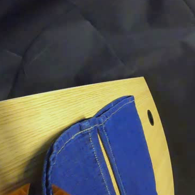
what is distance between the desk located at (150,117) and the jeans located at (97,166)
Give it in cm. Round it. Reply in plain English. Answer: About 40 cm, straight-line.
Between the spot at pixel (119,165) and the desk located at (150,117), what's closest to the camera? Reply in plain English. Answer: The nearer one is the spot at pixel (119,165).
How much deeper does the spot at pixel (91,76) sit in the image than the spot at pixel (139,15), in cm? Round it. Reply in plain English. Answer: Close to 15 cm.
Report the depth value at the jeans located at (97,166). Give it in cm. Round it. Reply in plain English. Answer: 22 cm or so.
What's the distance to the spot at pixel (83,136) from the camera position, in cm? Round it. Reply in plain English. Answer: Depth: 22 cm.
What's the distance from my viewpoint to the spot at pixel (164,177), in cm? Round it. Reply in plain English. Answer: Estimated at 55 cm.
